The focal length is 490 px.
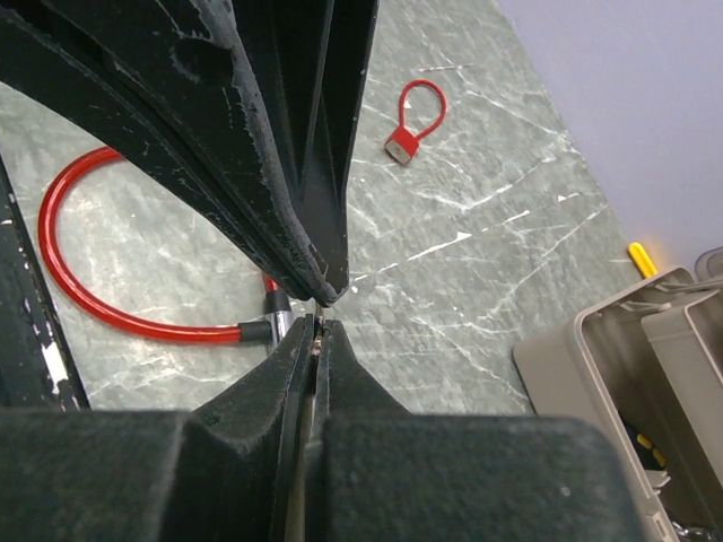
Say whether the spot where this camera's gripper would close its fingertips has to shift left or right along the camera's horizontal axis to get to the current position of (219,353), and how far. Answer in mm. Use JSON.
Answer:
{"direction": "left", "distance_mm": 110}

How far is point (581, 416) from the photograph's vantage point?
48.4 centimetres

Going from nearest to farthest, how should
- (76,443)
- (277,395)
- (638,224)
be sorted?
(76,443) → (277,395) → (638,224)

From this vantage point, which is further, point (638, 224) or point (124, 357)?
point (638, 224)

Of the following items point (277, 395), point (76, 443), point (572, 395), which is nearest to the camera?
point (76, 443)

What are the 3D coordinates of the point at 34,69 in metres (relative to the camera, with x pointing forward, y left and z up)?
(0.071, 0.049, 0.030)

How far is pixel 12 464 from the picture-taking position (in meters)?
0.03

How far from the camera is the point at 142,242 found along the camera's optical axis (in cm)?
41.7

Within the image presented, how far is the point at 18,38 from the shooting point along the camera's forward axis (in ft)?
0.21

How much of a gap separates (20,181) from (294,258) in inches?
15.35

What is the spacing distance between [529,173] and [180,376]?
20.30 inches

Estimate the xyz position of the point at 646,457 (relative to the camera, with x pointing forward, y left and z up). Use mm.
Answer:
(570, -323, -213)

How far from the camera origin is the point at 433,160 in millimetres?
601

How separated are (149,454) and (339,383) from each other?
6.2 centimetres

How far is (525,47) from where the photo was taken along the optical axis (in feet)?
2.51

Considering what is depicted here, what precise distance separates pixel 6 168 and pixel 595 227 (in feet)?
2.28

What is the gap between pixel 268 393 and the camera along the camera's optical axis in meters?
0.09

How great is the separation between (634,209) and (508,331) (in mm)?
303

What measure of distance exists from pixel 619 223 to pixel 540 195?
0.495 ft

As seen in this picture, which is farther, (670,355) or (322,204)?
(670,355)

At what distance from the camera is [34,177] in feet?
1.29

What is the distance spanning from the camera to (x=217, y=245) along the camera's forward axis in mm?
446

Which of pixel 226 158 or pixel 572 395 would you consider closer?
pixel 226 158

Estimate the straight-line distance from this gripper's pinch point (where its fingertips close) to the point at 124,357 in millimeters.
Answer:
298

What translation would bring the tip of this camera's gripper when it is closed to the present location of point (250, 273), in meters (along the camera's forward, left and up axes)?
(0.303, 0.091, 0.015)

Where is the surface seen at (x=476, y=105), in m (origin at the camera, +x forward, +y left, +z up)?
(0.670, -0.154, 0.224)

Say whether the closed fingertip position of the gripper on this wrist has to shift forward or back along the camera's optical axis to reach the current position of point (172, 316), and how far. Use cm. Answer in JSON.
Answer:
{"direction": "forward", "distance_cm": 26.0}
